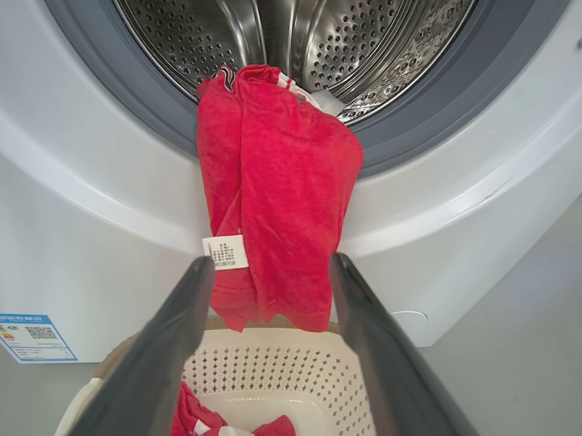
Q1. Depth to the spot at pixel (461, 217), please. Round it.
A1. 28 cm

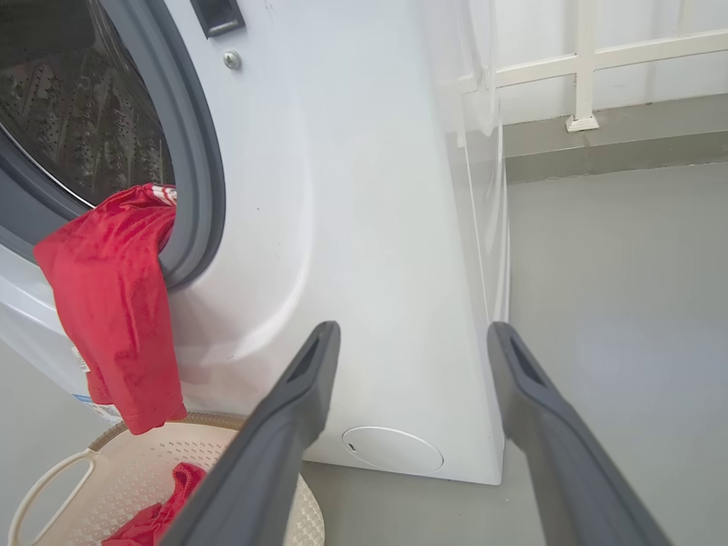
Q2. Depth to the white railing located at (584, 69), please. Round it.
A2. 75 cm

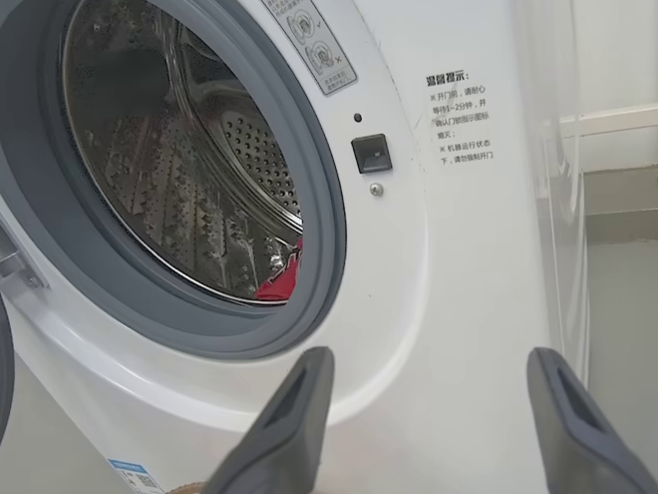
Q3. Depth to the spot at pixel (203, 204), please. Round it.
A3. 74 cm

